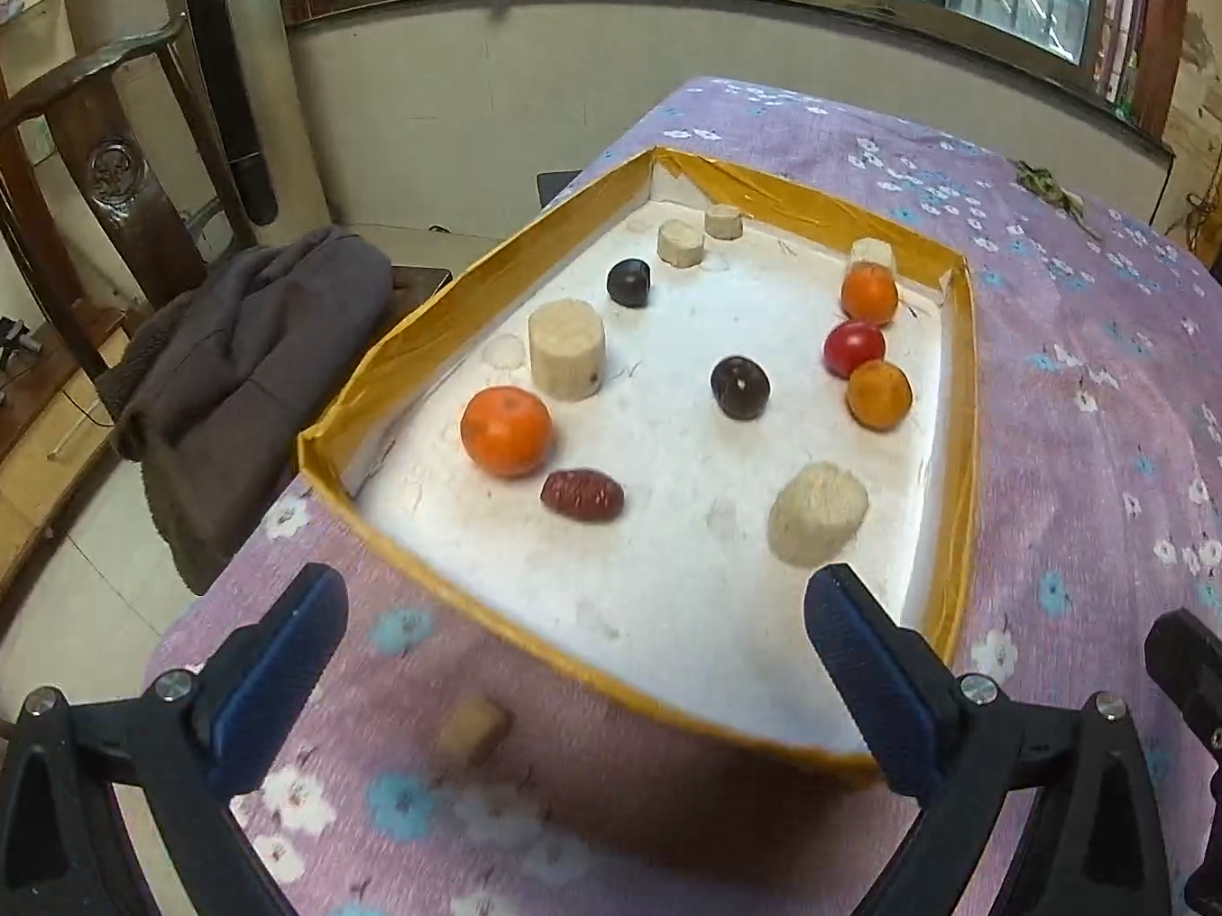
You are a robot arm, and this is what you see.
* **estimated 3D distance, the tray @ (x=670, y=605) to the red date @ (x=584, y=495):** 2.0 inches.
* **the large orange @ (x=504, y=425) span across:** 1.4 inches.
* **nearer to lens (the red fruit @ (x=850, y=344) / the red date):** The red date.
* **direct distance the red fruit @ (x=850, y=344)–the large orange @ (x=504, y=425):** 6.6 inches.
